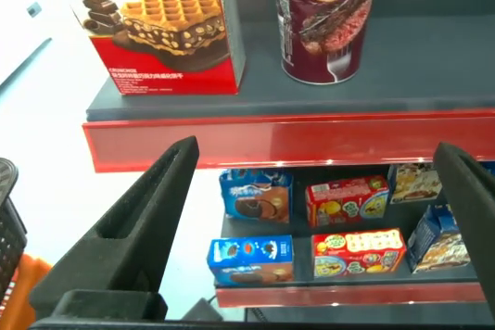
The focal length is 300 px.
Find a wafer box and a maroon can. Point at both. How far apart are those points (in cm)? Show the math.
Wafer box: at (167, 38), depth ≈ 20.6 cm
Maroon can: at (322, 20), depth ≈ 20.8 cm
Difference across the image ≈ 10.7 cm
Depth difference = 20.8 - 20.6 = 0.2 cm
Total distance = sqrt(difference across the image^2 + depth difference^2) = sqrt(10.7^2 + 0.2^2) = 10.7 cm
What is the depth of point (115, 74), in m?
0.23
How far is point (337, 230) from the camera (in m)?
0.62
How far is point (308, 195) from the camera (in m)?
0.58
